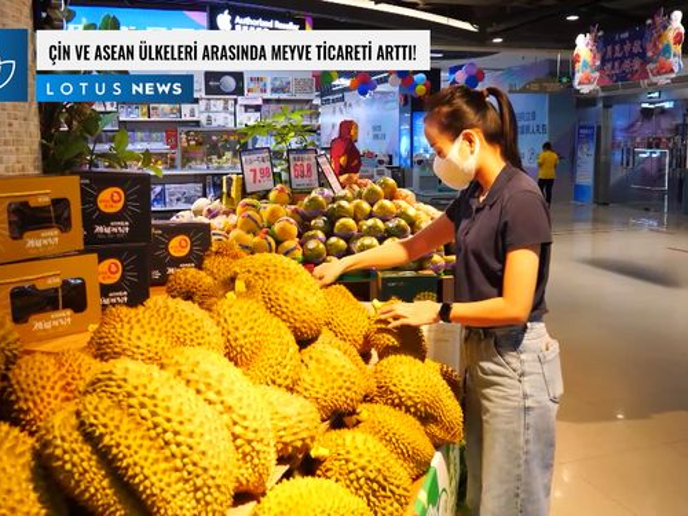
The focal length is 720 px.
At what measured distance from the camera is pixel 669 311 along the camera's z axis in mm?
6314

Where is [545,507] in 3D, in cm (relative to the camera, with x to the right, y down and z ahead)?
(58, 71, 203)

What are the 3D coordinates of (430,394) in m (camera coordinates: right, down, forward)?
(0.21, 0.33, 1.75)

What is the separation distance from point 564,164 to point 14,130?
17.3m

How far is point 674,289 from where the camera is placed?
720 centimetres

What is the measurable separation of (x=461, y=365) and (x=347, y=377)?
996 mm

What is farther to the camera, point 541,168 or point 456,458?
point 541,168

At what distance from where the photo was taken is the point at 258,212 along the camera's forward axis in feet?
13.6

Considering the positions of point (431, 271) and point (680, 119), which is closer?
point (431, 271)

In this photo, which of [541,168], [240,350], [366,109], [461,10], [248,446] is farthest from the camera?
[366,109]

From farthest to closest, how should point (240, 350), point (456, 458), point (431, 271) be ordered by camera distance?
point (431, 271), point (456, 458), point (240, 350)

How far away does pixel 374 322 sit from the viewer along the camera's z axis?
197cm

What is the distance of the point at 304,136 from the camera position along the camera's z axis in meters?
4.90

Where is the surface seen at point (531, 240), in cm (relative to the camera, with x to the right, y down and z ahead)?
(48, -5, 182)

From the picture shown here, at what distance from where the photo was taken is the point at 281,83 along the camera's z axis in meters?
10.6

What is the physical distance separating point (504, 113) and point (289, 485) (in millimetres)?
1218

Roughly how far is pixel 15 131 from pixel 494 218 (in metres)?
1.35

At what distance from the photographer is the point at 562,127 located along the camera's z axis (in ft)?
58.6

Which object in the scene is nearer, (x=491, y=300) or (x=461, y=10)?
(x=491, y=300)

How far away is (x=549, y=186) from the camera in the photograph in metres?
15.9

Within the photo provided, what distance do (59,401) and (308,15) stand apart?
717 cm

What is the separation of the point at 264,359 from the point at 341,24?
28.3 feet

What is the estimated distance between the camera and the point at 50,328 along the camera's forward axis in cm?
182
